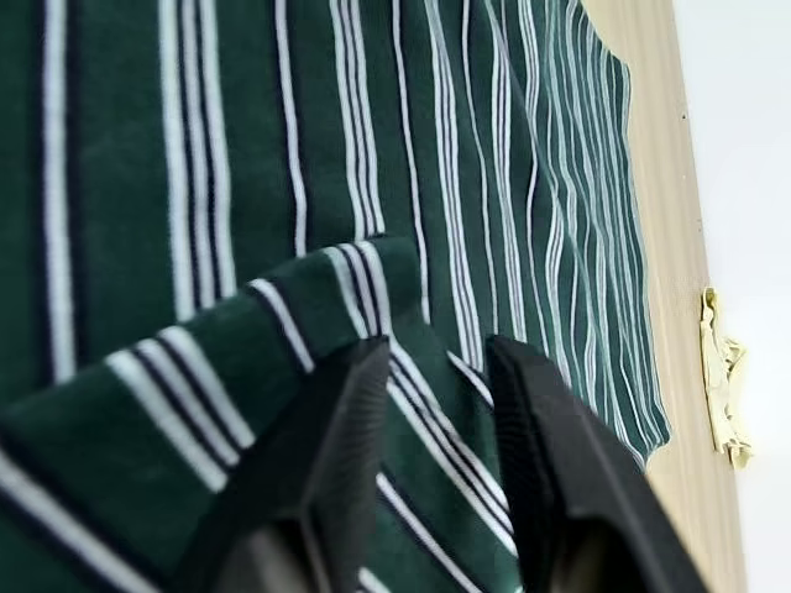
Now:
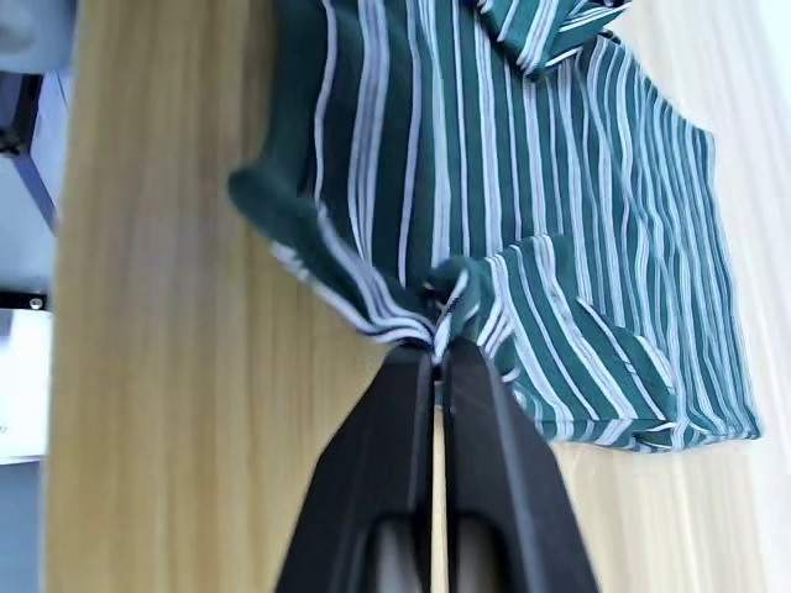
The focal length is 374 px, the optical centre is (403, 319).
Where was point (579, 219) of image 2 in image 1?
[440, 174]
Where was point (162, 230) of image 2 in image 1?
out of view
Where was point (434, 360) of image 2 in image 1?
moved
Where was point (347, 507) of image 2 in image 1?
on the gripper
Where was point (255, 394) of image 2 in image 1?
out of view
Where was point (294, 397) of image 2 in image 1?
out of view
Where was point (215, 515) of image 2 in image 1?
out of view
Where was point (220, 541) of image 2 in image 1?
out of view
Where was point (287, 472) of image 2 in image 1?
out of view
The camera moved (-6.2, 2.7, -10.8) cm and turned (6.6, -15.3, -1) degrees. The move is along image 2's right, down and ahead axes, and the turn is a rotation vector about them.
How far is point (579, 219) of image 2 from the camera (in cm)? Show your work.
Match in image 1: (440, 174)
Lens distortion: small
Corrected for the turn = (440, 174) rotated by (-6.6, 15.3, 1) degrees = (545, 216)
Shift in x = 545 − 579 = -34 px
Pixels from centre = 545 − 403 = 142 px
Depth = (focal length × move right − pixels from centre × move ahead) ÷ shift = (374 × (-6.2) − 142 × (-10.8)) ÷ (-34) = (-2318.8 − (-1533.6)) ÷ (-34) = -785.2 ÷ (-34) = 23.1 cm
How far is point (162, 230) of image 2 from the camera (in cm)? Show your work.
Match in image 1: out of view, so can't triangulate
Depth by eye ≈ 12.3 cm
